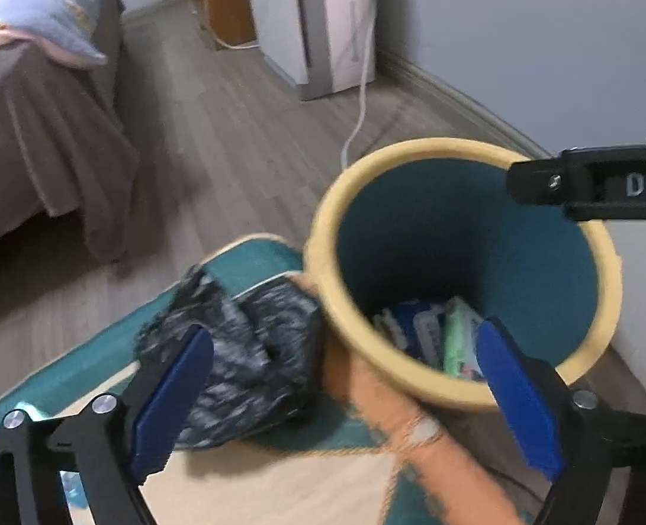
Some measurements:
Q1. Less than 30 cm from the camera: is that where the crumpled black plastic bag located at (240,359) is?
A1. yes

Q2. does point (227,177) sit closer to the lens than point (572,442) does
A2. no

Q3. Estimate the camera's range to point (539,295). I need it in cm. Roughly is fine. Tell me briefly.
A3. Approximately 34 cm.

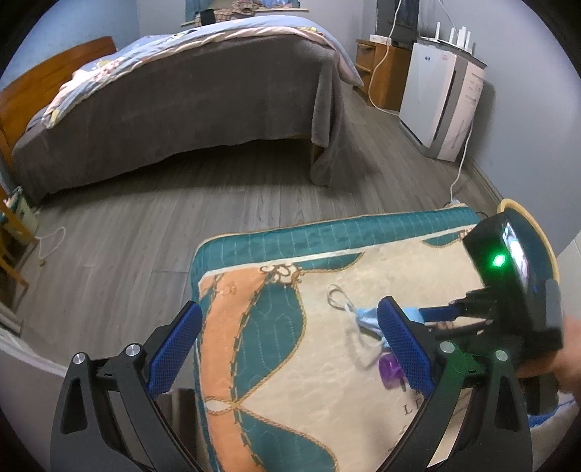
Q4. Less than 300 cm from the camera: is that where point (410,131) is?
A4. yes

Q5. does the wooden cabinet located at (381,62) sit closer to the lens than the mask located at (365,320) does
A5. no

Q6. Estimate the camera's range to the grey cover located at (182,91). I need it in cm. Roughly is fine. Tell me briefly.
A6. Approximately 51 cm.

